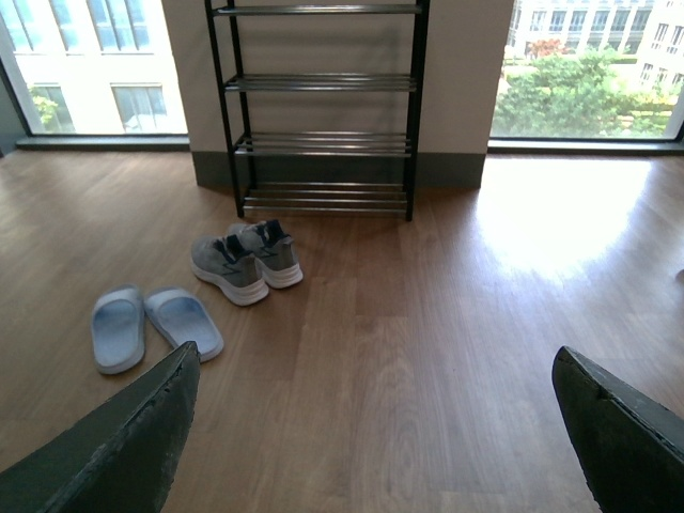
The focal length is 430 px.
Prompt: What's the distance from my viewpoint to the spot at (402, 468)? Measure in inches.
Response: 24 in

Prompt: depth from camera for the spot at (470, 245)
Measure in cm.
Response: 114 cm

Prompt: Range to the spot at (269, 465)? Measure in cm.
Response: 62 cm

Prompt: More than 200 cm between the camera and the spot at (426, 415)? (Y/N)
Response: N

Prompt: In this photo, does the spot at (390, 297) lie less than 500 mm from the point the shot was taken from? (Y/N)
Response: N

